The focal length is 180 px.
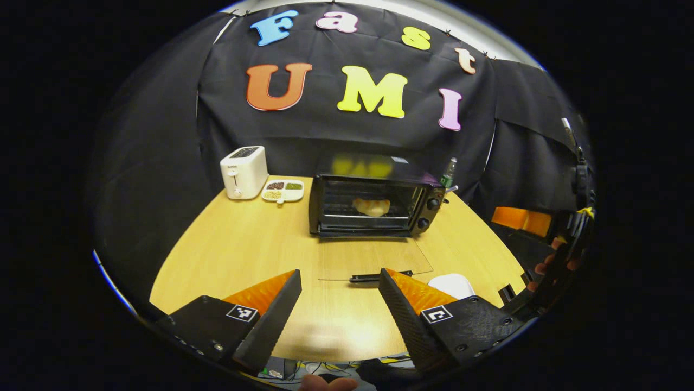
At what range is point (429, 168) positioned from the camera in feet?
2.811

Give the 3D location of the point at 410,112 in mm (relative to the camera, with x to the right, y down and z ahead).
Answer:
(323, -488, 715)

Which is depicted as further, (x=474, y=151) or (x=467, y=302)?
(x=474, y=151)

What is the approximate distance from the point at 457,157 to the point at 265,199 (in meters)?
1.008

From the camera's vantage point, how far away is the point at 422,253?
40.5cm

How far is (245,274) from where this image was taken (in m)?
0.290

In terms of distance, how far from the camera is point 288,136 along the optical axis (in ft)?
2.293

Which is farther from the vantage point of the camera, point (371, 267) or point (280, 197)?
point (280, 197)

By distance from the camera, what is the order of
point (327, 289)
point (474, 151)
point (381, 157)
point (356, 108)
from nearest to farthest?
1. point (327, 289)
2. point (381, 157)
3. point (356, 108)
4. point (474, 151)

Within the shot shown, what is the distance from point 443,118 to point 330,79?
0.614 metres

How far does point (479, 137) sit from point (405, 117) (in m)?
0.531

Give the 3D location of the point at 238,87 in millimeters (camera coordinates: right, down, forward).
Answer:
(-473, -560, 500)

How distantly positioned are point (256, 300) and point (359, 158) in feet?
1.486

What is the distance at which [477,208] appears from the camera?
0.922 meters

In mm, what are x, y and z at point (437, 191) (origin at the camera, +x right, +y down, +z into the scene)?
(223, -19, 379)

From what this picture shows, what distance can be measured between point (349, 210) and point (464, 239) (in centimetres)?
39.9

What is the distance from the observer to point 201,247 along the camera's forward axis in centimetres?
30.8

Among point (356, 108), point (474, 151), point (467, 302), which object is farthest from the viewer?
point (474, 151)

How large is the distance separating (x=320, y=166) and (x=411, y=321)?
37.0cm

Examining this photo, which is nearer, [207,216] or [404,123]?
[207,216]

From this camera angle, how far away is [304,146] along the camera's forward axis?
738 millimetres

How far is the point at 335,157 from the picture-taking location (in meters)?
0.459

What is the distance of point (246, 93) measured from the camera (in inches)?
20.93
